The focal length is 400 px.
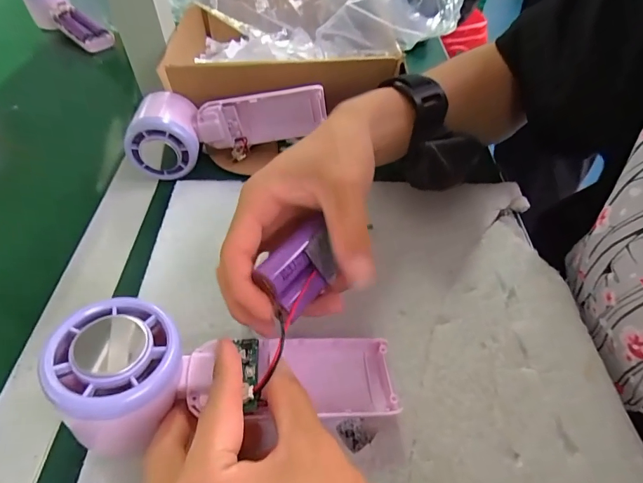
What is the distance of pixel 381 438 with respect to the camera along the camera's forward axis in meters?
0.209

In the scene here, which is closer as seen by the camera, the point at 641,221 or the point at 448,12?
the point at 641,221

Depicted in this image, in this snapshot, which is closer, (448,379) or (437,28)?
(448,379)

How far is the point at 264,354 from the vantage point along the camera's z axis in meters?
0.226

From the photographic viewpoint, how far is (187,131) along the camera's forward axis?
1.072ft

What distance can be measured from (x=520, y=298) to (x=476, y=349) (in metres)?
0.051

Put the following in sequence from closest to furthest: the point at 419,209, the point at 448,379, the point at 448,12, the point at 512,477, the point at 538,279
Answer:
1. the point at 512,477
2. the point at 448,379
3. the point at 538,279
4. the point at 419,209
5. the point at 448,12

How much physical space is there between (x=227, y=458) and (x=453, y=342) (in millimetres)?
150

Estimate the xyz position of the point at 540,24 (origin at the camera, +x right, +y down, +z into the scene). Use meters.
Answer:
(0.162, -0.160, 0.296)

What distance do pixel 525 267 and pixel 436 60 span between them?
1.105ft

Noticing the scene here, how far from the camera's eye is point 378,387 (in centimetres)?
22.3

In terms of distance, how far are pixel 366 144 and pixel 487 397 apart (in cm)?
15.8

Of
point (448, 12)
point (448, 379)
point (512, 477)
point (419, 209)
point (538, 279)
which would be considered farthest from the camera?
point (448, 12)

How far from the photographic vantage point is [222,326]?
0.249 metres

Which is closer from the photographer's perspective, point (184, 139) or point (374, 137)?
point (374, 137)

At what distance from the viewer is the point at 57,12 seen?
0.533m

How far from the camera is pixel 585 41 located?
0.821 ft

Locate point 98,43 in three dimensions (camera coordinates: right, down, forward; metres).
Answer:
(-0.289, -0.256, 0.519)

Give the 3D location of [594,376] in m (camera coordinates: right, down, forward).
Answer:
(0.153, 0.076, 0.225)

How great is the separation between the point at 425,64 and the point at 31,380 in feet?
1.660

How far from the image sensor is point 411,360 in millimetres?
235

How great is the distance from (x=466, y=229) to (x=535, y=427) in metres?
0.144

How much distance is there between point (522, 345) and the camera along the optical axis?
23.8 cm
